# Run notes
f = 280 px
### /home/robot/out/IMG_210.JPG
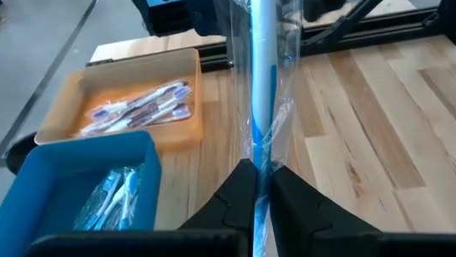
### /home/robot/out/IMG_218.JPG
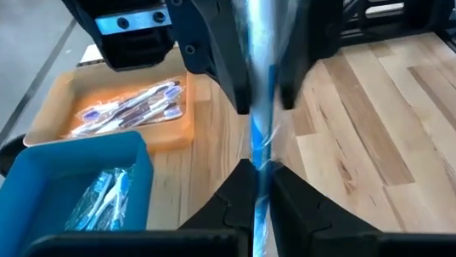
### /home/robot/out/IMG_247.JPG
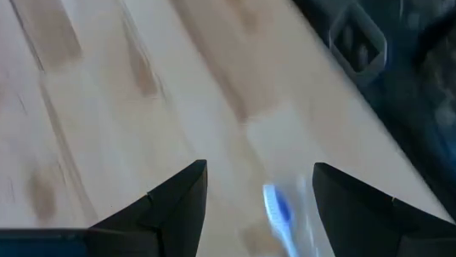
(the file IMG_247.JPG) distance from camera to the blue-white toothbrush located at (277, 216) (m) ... 0.20
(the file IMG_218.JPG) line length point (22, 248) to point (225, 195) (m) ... 0.43
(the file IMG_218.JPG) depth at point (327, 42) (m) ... 0.14
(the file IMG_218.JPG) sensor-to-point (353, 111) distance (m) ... 0.44
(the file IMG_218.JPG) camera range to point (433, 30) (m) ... 0.53
